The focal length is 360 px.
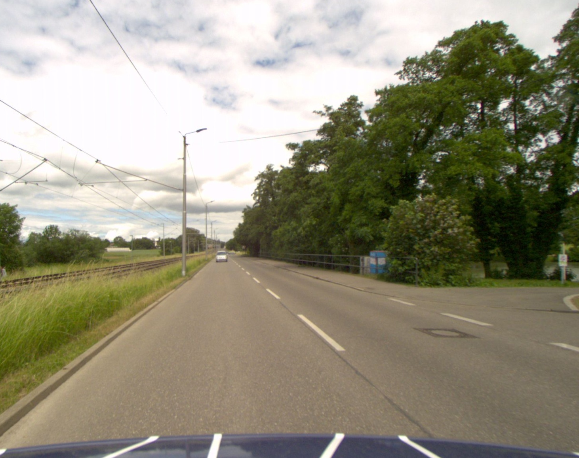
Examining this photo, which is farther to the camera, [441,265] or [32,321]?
[441,265]

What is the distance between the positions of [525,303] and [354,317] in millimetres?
6483

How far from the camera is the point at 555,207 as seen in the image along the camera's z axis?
2516cm

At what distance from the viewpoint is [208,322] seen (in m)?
8.07

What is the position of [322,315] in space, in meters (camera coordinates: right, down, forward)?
(0.74, 2.17, 9.20)

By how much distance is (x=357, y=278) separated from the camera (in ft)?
68.7

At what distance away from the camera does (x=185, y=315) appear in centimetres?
897

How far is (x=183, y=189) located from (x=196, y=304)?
12.1 meters

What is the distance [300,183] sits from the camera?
3388cm

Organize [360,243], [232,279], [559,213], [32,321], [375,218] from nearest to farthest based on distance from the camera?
1. [32,321]
2. [232,279]
3. [375,218]
4. [360,243]
5. [559,213]

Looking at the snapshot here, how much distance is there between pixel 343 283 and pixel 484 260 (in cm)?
1766

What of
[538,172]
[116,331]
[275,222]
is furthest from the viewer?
[275,222]

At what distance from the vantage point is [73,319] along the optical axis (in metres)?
5.91

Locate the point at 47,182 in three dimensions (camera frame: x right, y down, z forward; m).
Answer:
(-14.68, -2.89, 19.61)

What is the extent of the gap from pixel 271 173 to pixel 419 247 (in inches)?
1743

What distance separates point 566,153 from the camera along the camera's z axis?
24215mm

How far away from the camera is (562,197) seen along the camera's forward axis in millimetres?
27549

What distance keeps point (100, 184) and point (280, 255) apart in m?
32.3

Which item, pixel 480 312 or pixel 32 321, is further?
pixel 480 312

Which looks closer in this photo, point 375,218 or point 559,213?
point 375,218

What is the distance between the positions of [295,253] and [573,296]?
30.5 m

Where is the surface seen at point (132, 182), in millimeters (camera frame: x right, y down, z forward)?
(-9685, -2888, 20849)

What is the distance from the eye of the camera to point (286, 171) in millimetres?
35039
